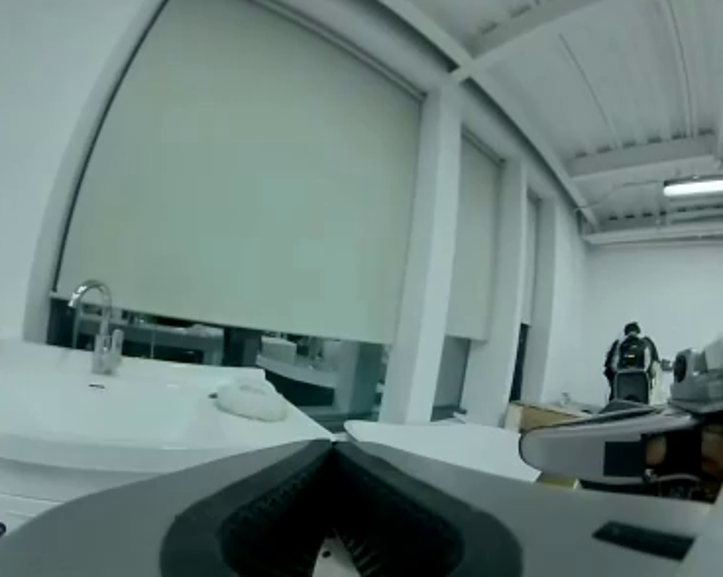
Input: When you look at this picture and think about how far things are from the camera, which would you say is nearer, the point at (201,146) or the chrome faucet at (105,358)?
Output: The closer one is the chrome faucet at (105,358).
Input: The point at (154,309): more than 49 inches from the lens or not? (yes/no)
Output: No.
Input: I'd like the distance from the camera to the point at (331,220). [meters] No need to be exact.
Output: Maybe 1.40 meters.
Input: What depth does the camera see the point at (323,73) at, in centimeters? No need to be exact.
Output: That's 140 centimeters.
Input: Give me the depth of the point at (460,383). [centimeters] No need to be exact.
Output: Depth: 254 centimeters.
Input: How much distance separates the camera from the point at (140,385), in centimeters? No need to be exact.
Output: It's about 62 centimeters away.
